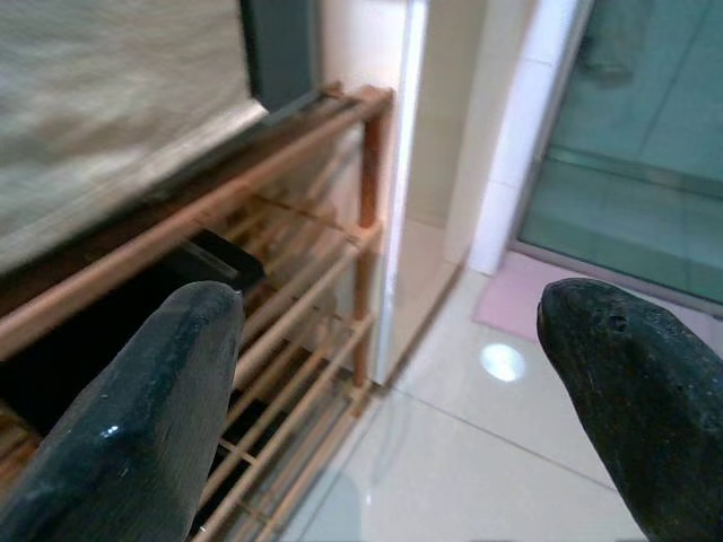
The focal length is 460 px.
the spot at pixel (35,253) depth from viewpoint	24 centimeters
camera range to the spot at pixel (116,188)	27 centimeters
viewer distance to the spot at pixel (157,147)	28 centimeters
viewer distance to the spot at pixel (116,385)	6 centimeters
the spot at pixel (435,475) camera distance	83 centimeters
